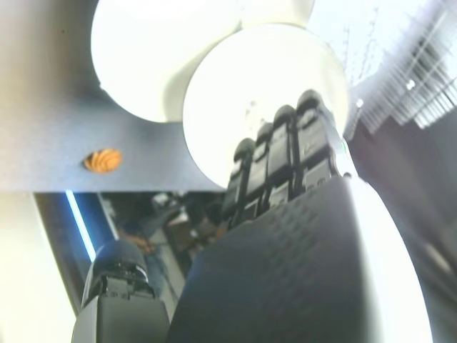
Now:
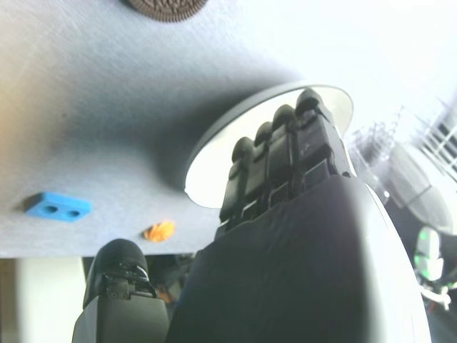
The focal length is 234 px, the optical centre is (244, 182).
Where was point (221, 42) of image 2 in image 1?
out of view
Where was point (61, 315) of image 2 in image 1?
[22, 262]
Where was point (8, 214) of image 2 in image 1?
out of view
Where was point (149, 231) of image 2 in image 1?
[90, 160]
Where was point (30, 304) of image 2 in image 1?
out of view
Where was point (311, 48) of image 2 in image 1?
out of view
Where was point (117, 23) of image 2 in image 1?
out of view
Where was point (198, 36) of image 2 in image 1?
out of view
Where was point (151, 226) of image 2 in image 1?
[91, 154]
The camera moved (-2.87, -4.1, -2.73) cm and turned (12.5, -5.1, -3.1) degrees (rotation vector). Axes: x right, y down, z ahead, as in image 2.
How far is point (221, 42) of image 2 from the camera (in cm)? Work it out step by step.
Same point in image 1: out of view, so can't triangulate
Depth ≈ 15.0 cm
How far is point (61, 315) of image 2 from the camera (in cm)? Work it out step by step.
Same point in image 1: (22, 262)
Lens distortion: too large to triangulate
Depth ≈ 46.1 cm
